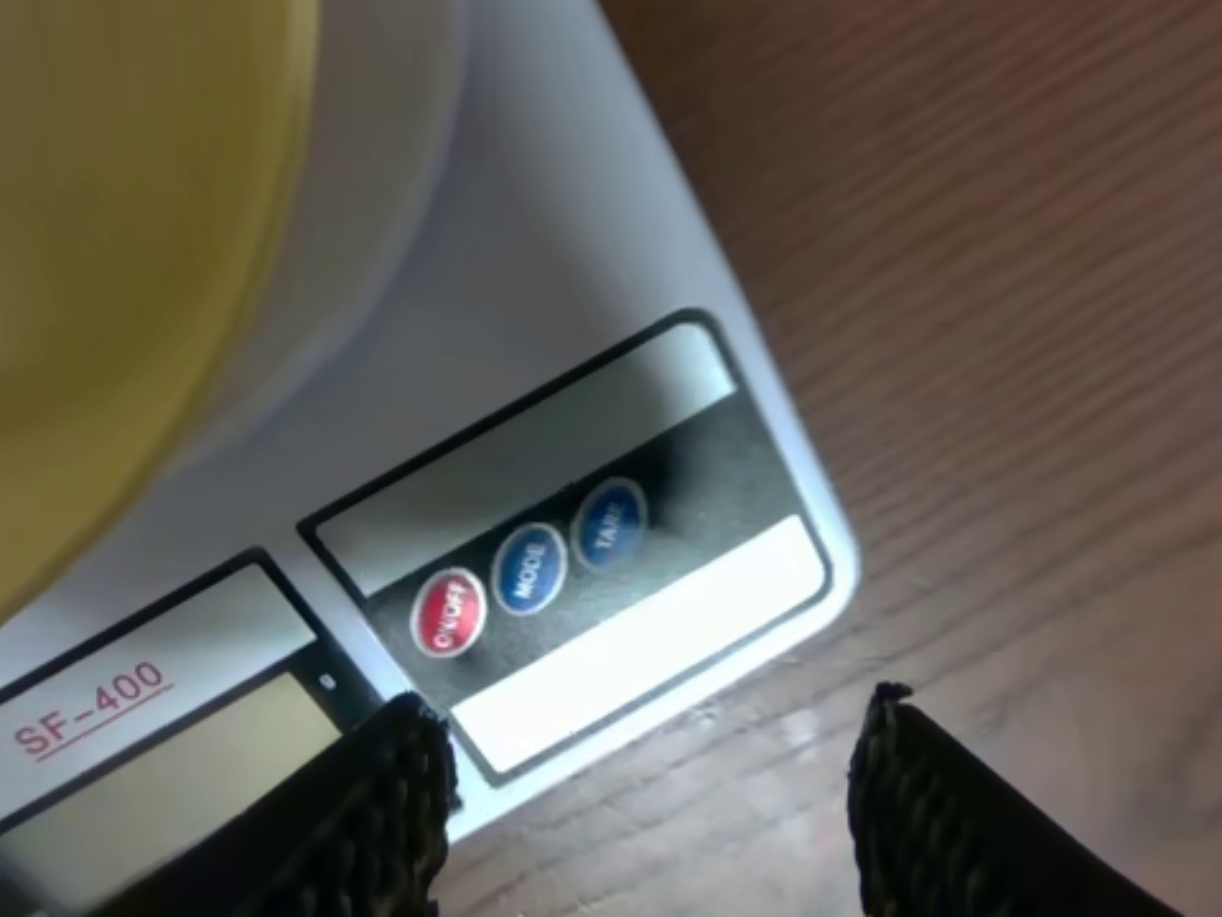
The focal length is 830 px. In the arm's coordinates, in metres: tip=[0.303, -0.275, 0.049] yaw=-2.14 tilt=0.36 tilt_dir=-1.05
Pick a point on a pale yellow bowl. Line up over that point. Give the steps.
Pale yellow bowl: pixel (19, 281)
Going straight down, the gripper lands at: (612, 633)
Gap right in the image ≈ -0.068 m
Gap up in the image ≈ 0.053 m
Image right, in the arm's axes = (cos(yaw), sin(yaw)) = (cos(-2.14), sin(-2.14)) = (-0.539, -0.842)
Image up, in the arm's axes = (-sin(yaw), cos(yaw)) = (0.842, -0.539)
Move = gap right × image right + gap up × image up = -0.068 × (-0.539, -0.842) + 0.053 × (0.842, -0.539) = (0.081, 0.029) m
New position = tip + move = (0.303, -0.275) + (0.081, 0.029) = (0.384, -0.246) m
Distance to move = √(0.081² + 0.029²) = 0.086 m
Lined up before moving (within 0.02 m)? 0.086 ≥ 0.02, so no
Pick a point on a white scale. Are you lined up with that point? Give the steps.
White scale: pixel (604, 304)
Going straight down, the gripper lands at: (612, 633)
Gap right in the image ≈ -0.002 m
Gap up in the image ≈ 0.052 m
Image right, in the arm's axes = (cos(yaw), sin(yaw)) = (cos(-2.14), sin(-2.14)) = (-0.539, -0.842)
Image up, in the arm's axes = (-sin(yaw), cos(yaw)) = (0.842, -0.539)
Move = gap right × image right + gap up × image up = -0.002 × (-0.539, -0.842) + 0.052 × (0.842, -0.539) = (0.045, -0.026) m
New position = tip + move = (0.303, -0.275) + (0.045, -0.026) = (0.348, -0.301) m
Distance to move = √(0.045² + (-0.026)²) = 0.052 m
Lined up (within 0.02 m)? 0.052 ≥ 0.02, so no
